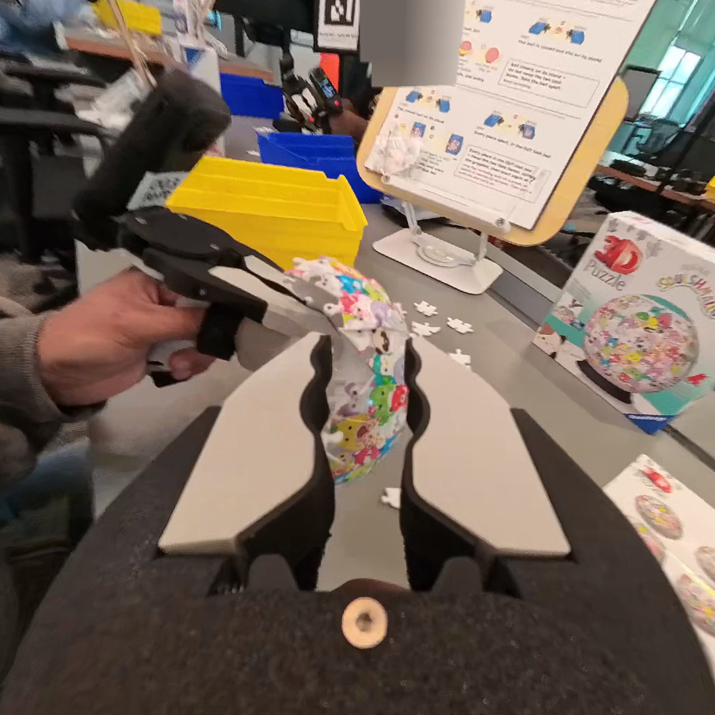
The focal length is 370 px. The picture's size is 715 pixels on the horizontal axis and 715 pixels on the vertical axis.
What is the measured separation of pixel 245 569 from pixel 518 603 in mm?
44

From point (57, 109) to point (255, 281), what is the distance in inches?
60.02

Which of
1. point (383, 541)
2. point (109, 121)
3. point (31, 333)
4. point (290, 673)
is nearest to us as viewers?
point (290, 673)

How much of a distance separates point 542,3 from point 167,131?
59.2 centimetres

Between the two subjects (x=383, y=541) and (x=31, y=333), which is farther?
(x=383, y=541)

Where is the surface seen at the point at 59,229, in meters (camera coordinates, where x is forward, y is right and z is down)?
(1.022, -0.793, -0.338)

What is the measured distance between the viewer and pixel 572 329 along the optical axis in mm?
485

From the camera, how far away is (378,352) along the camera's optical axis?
157 millimetres

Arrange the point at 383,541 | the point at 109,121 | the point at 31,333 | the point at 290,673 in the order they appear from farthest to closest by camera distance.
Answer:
the point at 109,121 → the point at 383,541 → the point at 31,333 → the point at 290,673

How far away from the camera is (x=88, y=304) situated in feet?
0.80

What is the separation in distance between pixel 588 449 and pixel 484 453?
15.73 inches

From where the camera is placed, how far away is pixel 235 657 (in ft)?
0.15

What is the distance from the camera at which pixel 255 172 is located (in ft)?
2.06

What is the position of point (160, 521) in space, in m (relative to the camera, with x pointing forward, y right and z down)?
(0.066, -0.035, 0.030)

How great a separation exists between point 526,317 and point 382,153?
1.150 feet

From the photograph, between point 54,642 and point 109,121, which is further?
point 109,121

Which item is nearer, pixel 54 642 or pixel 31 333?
pixel 54 642

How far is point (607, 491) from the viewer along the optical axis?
0.35 m

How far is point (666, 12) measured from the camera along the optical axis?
4.56m

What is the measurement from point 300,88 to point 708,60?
643.0 cm

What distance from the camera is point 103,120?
3.392ft

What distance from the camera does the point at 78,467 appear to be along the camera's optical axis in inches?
15.37

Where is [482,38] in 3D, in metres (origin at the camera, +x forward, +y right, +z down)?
(0.539, 0.183, -0.459)
